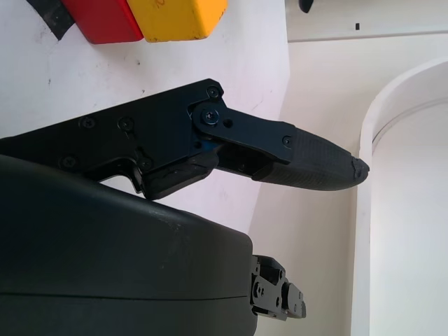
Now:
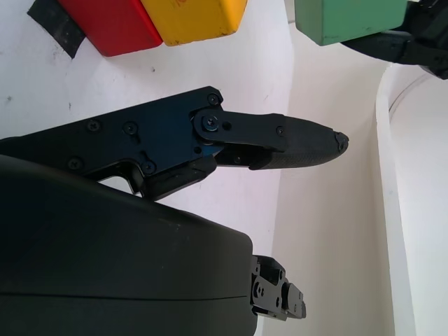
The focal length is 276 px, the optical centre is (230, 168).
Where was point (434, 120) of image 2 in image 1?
[414, 152]
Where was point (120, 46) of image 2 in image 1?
[105, 36]
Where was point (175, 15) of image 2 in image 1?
[154, 15]
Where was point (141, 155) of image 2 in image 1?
on the gripper
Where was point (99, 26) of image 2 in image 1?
[87, 15]
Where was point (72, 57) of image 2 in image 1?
[58, 39]
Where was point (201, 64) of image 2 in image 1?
[190, 66]
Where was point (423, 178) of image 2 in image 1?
[398, 206]
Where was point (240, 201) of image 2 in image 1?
[213, 202]
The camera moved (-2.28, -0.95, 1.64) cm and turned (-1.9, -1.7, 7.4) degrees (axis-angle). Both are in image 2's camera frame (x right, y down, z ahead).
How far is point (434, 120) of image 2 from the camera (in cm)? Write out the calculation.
Same point in image 1: (414, 152)
Lens distortion: small
Corrected for the turn = (414, 152) rotated by (1.9, 1.7, -7.4) degrees = (423, 118)
Parallax in x = 423 − 434 = -11 px
Pixels from centre = 423 − 230 = 193 px
Depth = (focal length × move right − pixels from centre × move ahead) / parallax = (276 × (-2.28) − 193 × 1.64) / (-11) = (-629.28 − 316.52) / (-11) = -945.8 / (-11) = 86.0 cm
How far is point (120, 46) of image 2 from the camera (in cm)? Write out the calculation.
Same point in image 1: (105, 36)
Lens distortion: small
Corrected for the turn = (105, 36) rotated by (1.9, 1.7, -7.4) degrees = (96, 43)
Parallax in x = 96 − 120 = -24 px
Pixels from centre = 96 − 230 = -134 px
Depth = (focal length × move right − pixels from centre × move ahead) / parallax = (276 × (-2.28) − (-134) × 1.64) / (-24) = (-629.28 − (-219.76)) / (-24) = -409.52 / (-24) = 17.1 cm
